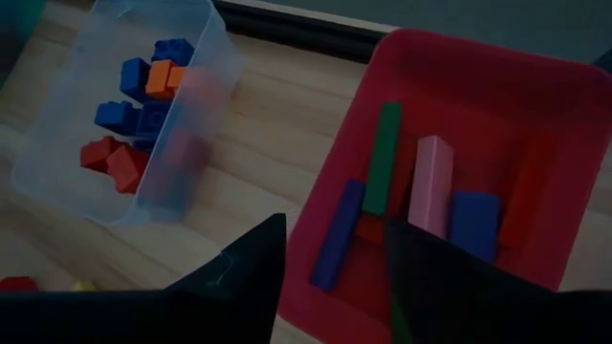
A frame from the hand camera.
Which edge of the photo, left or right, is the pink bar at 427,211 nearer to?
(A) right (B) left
A
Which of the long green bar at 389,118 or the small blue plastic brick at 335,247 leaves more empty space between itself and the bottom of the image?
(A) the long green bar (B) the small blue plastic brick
A
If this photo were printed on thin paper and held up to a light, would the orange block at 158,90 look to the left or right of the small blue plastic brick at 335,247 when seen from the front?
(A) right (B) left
B
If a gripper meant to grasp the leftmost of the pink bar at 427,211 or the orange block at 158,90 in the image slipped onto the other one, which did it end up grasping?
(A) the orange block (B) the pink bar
B
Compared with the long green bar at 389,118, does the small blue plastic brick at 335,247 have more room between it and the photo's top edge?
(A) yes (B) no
A
